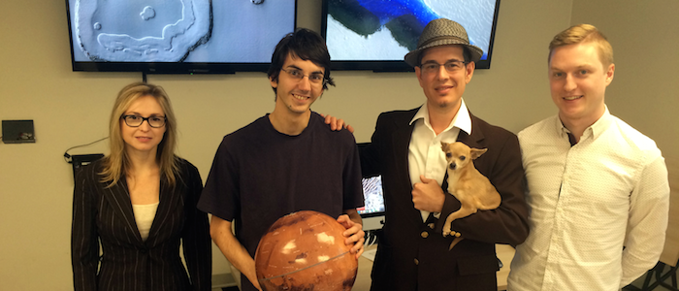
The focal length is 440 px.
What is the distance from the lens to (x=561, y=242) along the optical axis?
1.73 meters

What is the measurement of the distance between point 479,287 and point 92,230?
5.15 feet

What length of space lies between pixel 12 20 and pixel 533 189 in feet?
9.49

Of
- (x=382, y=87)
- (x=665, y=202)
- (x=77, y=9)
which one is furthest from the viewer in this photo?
(x=382, y=87)

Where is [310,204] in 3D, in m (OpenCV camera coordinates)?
(-0.10, 0.21, 1.60)

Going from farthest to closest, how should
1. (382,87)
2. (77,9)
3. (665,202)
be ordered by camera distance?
(382,87), (77,9), (665,202)

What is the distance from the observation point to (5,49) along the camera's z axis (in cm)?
254

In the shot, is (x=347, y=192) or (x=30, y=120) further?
(x=30, y=120)

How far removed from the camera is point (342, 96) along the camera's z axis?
3381mm

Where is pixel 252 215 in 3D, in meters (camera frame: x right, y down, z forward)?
(-0.31, 0.25, 1.59)

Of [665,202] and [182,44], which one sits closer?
[665,202]

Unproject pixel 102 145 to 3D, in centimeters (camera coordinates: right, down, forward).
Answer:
(-152, 0, 283)

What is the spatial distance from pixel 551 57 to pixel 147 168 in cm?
171

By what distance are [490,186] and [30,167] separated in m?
2.69

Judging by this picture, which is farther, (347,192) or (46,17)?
(46,17)

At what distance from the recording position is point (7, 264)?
2.77m

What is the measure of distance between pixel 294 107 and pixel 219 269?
2143 mm

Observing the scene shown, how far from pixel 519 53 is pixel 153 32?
3.01 meters

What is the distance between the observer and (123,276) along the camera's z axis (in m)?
1.79

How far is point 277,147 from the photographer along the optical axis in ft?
5.27

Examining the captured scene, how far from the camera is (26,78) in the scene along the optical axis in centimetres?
261

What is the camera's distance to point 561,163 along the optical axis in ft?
5.67

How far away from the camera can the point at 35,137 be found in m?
2.69
